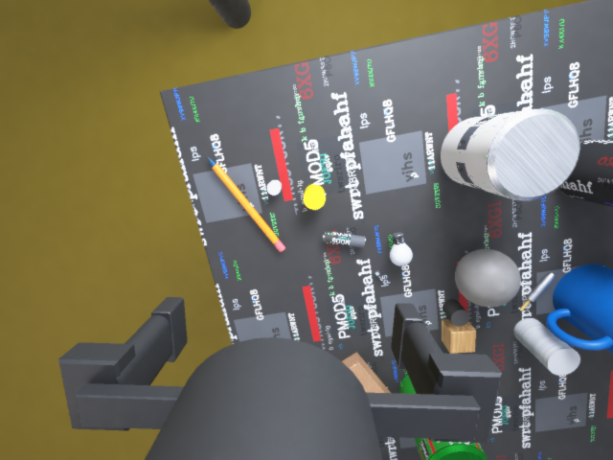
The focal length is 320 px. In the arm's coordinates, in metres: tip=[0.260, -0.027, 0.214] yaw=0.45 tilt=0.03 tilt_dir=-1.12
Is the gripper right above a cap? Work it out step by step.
Cap: at (314, 196)
Where the gripper would land: (303, 214)
Gap right in the image ≈ 0.012 m
Gap up in the image ≈ 0.027 m
Image right, in the arm's axes = (cos(yaw), sin(yaw)) = (cos(0.45), sin(0.45)) = (0.900, 0.435)
Image up, in the arm's axes = (-sin(yaw), cos(yaw)) = (-0.435, 0.900)
Move = gap right · image right + gap up · image up = 0.012 · (0.900, 0.435) + 0.027 · (-0.435, 0.900) = (-0.001, 0.030) m
New position = tip + move = (0.260, -0.027) + (-0.001, 0.030) = (0.259, 0.003) m
Length of the move = √((-0.001)² + 0.030²) = 0.030 m
Lined up (within 0.02 m)? 0.030 ≥ 0.02, so no
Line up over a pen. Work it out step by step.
Pen: at (246, 205)
Where the gripper would land: (303, 214)
Gap right in the image ≈ -0.068 m
Gap up in the image ≈ 0.012 m
Image right, in the arm's axes = (cos(yaw), sin(yaw)) = (cos(0.45), sin(0.45)) = (0.900, 0.435)
Image up, in the arm's axes = (-sin(yaw), cos(yaw)) = (-0.435, 0.900)
Move = gap right · image right + gap up · image up = -0.068 · (0.900, 0.435) + 0.012 · (-0.435, 0.900) = (-0.066, -0.019) m
New position = tip + move = (0.260, -0.027) + (-0.066, -0.019) = (0.194, -0.046) m
Length of the move = √((-0.066)² + (-0.019)²) = 0.069 m
Lined up before moving (within 0.02 m)? 0.069 ≥ 0.02, so no
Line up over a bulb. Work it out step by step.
Bulb: at (400, 251)
Where the gripper would land: (303, 214)
Gap right in the image ≈ 0.116 m
Gap up in the image ≈ -0.036 m
Image right, in the arm's axes = (cos(yaw), sin(yaw)) = (cos(0.45), sin(0.45)) = (0.900, 0.435)
Image up, in the arm's axes = (-sin(yaw), cos(yaw)) = (-0.435, 0.900)
Move = gap right · image right + gap up · image up = 0.116 · (0.900, 0.435) + (-0.036) · (-0.435, 0.900) = (0.120, 0.018) m
New position = tip + move = (0.260, -0.027) + (0.120, 0.018) = (0.380, -0.009) m
Length of the move = √(0.120² + 0.018²) = 0.121 m
Lined up before moving (within 0.02 m)? 0.121 ≥ 0.02, so no
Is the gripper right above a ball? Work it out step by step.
Ball: at (488, 278)
Where the gripper would land: (303, 214)
Gap right in the image ≈ 0.200 m
Gap up in the image ≈ -0.050 m
Image right, in the arm's axes = (cos(yaw), sin(yaw)) = (cos(0.45), sin(0.45)) = (0.900, 0.435)
Image up, in the arm's axes = (-sin(yaw), cos(yaw)) = (-0.435, 0.900)
Move = gap right · image right + gap up · image up = 0.200 · (0.900, 0.435) + (-0.050) · (-0.435, 0.900) = (0.202, 0.042) m
New position = tip + move = (0.260, -0.027) + (0.202, 0.042) = (0.462, 0.015) m
Length of the move = √(0.202² + 0.042²) = 0.206 m
Lined up (within 0.02 m)? 0.206 ≥ 0.02, so no
